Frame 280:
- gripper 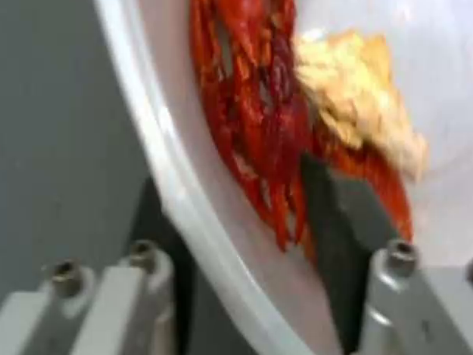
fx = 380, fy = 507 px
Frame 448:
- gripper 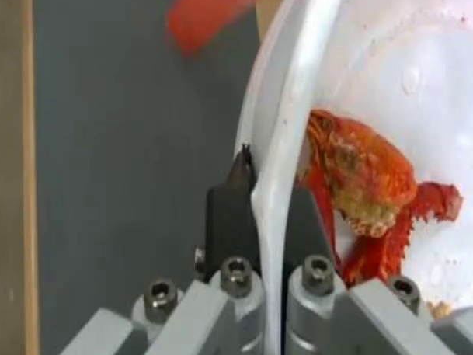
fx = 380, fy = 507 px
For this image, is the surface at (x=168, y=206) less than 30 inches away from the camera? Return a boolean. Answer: True
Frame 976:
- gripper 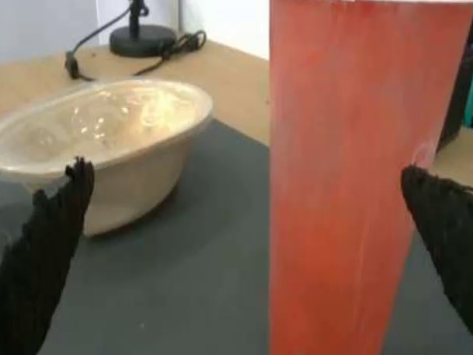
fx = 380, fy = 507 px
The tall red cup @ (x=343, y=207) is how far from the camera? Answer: 5.9 inches
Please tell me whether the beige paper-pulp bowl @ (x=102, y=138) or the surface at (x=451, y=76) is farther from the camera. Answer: The beige paper-pulp bowl @ (x=102, y=138)
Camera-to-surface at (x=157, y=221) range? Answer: 14.7 inches
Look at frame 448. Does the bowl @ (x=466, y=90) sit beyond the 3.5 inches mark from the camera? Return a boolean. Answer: True
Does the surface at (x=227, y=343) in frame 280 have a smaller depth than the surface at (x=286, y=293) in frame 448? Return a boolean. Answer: False
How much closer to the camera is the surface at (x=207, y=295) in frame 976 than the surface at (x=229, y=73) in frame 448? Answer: 13.1 inches
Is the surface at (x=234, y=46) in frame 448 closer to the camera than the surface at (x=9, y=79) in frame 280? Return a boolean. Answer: False
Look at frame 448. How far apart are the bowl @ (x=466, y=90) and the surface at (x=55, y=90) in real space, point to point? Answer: 15.9 inches
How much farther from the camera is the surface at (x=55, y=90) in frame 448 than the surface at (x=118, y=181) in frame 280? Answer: 9.9 inches
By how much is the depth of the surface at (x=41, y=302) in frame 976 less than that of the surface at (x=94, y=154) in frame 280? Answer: 3.2 inches
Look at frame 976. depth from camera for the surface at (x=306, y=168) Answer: 6.0 inches
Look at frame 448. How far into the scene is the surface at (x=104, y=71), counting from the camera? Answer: 18.7 inches
